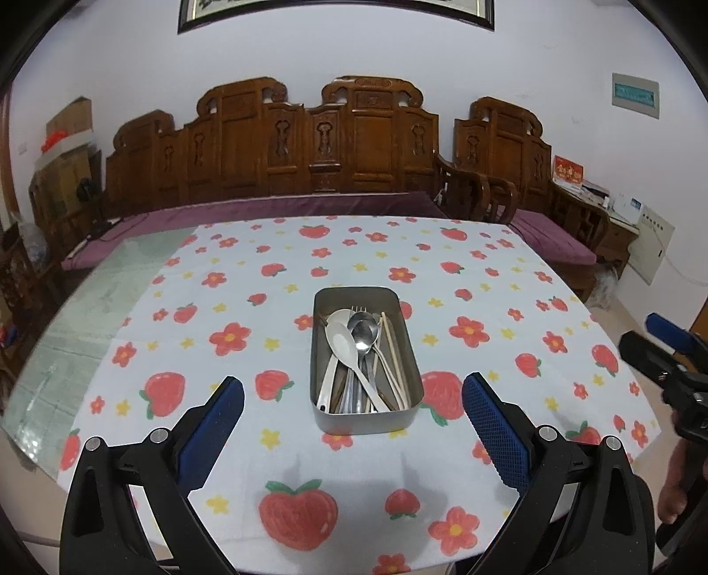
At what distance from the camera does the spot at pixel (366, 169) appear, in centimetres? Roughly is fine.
Maybe 128 cm.
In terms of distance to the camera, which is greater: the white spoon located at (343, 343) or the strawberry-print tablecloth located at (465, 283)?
The strawberry-print tablecloth, it's more distant.
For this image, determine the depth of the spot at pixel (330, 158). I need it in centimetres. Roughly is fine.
It's about 125 cm away.
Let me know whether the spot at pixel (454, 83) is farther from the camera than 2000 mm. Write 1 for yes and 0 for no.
0
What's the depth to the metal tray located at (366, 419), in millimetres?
Somewhere near 260 mm.
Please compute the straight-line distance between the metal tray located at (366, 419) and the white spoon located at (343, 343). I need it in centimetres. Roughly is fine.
I get 12 cm.
